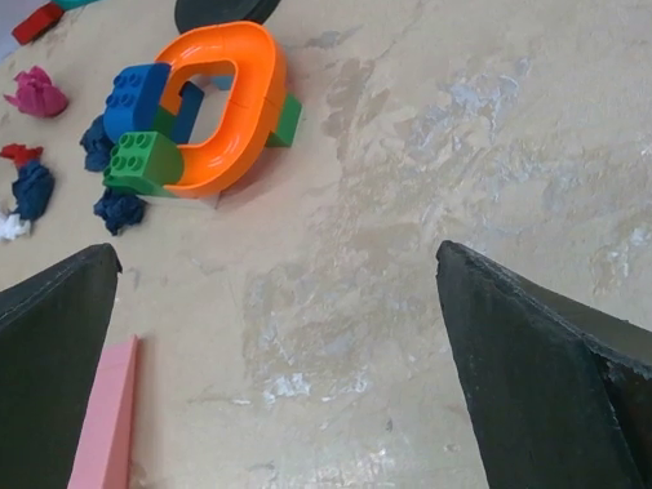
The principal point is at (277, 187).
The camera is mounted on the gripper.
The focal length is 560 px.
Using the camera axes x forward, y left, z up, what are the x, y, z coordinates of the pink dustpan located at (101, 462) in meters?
[0.351, 0.111, -0.174]

